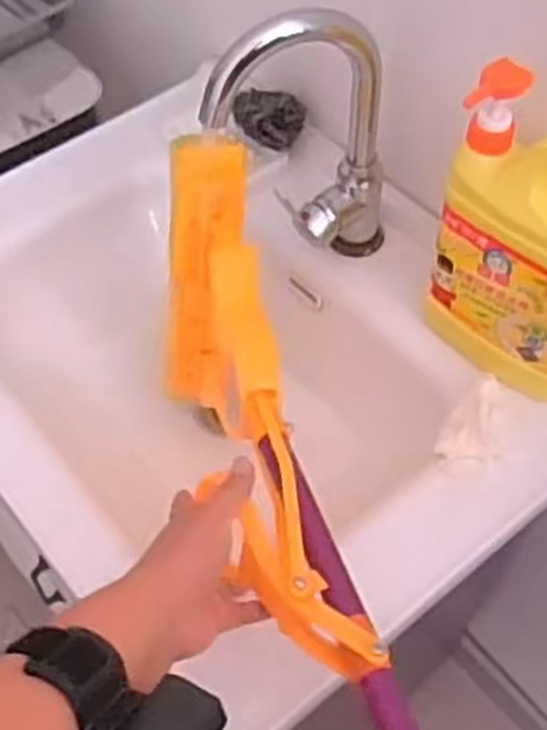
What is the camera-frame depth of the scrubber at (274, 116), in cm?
91.1
